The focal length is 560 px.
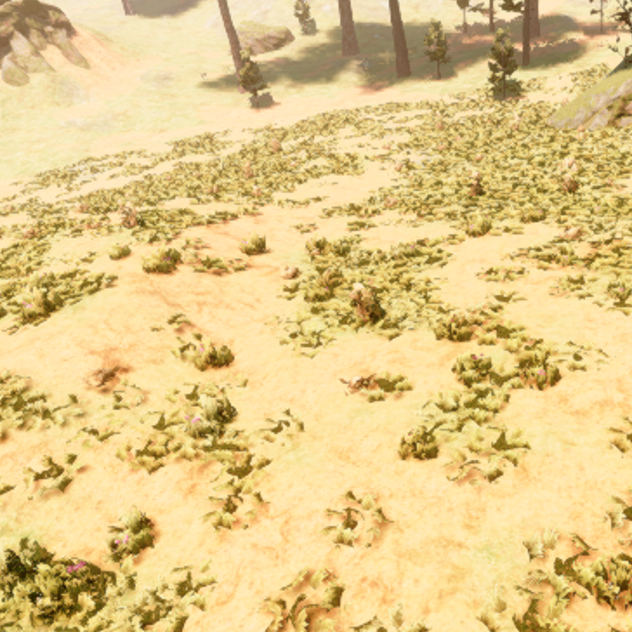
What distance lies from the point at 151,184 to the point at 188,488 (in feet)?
75.1

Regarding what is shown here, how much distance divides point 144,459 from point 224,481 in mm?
1329

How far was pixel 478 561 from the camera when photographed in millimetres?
5273

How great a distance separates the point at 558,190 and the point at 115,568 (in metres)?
14.4

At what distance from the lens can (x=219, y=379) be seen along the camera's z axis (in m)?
9.65

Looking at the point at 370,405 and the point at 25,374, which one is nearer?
the point at 370,405

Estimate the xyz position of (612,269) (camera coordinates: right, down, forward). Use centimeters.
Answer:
(559, -84, 1006)

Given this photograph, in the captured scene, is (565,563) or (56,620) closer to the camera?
(565,563)

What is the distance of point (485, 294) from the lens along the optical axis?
10632 millimetres

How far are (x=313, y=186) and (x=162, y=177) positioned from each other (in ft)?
36.0

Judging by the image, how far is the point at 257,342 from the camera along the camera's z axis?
10676 millimetres

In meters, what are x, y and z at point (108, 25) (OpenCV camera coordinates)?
(-22.84, -32.25, 69.89)

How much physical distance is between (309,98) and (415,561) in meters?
42.0

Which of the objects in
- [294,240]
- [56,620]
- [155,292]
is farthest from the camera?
[294,240]

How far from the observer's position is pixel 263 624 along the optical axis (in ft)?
17.3

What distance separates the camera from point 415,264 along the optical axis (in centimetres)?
1279

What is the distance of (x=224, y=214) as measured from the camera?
55.8 feet

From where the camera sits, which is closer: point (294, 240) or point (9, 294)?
point (9, 294)

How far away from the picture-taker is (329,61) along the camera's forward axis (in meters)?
52.0

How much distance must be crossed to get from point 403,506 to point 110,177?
30.0 metres

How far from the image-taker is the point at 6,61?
49541 mm

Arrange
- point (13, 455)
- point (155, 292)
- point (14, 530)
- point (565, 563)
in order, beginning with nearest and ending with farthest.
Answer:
point (565, 563) < point (14, 530) < point (13, 455) < point (155, 292)

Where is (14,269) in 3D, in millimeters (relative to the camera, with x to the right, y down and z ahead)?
(-7177, -995, 14525)
